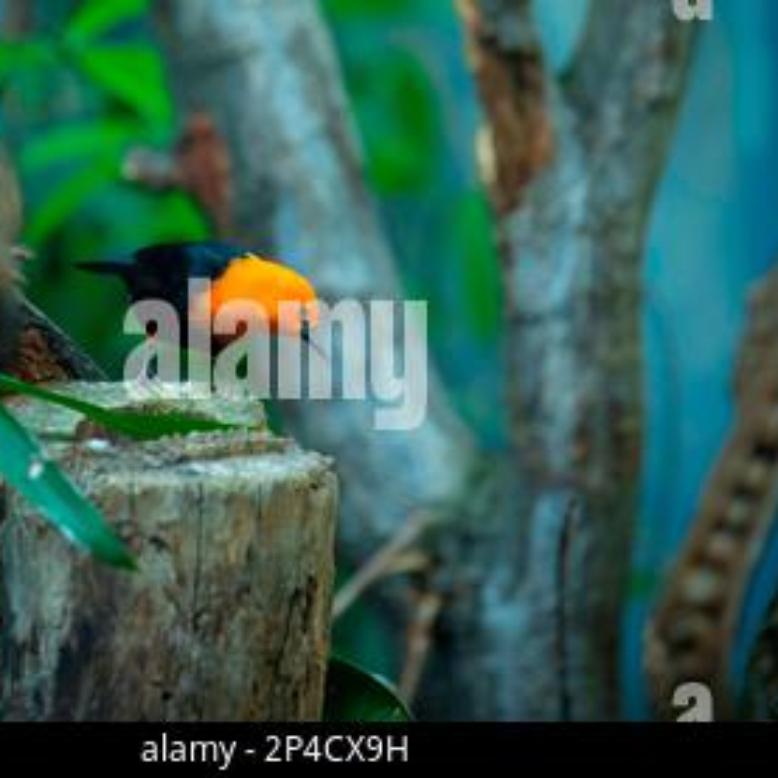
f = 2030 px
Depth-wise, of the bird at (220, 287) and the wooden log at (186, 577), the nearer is the wooden log.
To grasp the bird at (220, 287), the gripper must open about 9 centimetres.
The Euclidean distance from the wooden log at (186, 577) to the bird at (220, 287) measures 38 centimetres.
